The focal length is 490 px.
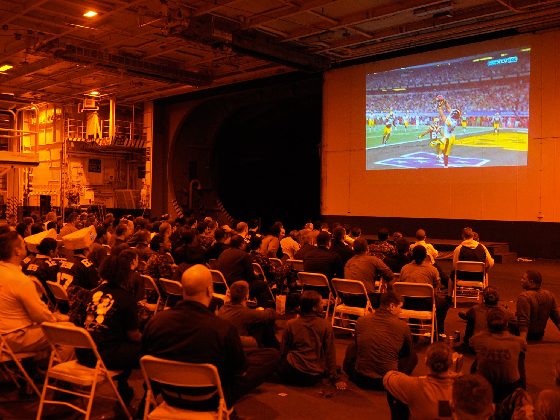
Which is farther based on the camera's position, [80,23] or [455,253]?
[80,23]

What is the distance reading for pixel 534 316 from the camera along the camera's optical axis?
4.98 metres

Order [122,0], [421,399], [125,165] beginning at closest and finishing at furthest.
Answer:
[421,399] < [122,0] < [125,165]

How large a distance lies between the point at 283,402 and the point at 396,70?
11.7 m

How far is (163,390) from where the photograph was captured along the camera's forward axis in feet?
8.70

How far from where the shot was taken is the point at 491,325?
3.35 metres

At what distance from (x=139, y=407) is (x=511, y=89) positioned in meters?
11.1

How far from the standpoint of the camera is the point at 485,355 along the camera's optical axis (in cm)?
329

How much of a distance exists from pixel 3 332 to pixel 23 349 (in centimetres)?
19

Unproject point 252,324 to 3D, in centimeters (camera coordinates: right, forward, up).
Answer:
(-23, 406, -95)

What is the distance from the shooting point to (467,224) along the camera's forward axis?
12476mm

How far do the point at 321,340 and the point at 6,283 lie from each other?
237 cm

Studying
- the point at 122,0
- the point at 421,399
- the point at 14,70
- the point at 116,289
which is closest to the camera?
the point at 421,399

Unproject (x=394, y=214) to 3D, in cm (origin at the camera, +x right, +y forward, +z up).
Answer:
(322, 1379, -12)

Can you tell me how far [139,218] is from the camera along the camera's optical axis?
9.59 m

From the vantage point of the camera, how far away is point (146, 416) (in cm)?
266

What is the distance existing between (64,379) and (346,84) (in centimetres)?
1300

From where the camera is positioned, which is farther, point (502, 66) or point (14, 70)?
point (14, 70)

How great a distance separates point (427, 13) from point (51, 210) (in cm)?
1622

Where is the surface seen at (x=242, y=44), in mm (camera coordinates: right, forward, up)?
(-973, 12703, 4272)

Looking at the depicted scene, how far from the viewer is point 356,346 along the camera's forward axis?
13.0ft

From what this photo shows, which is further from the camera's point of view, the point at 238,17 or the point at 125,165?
the point at 125,165

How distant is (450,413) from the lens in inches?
97.0
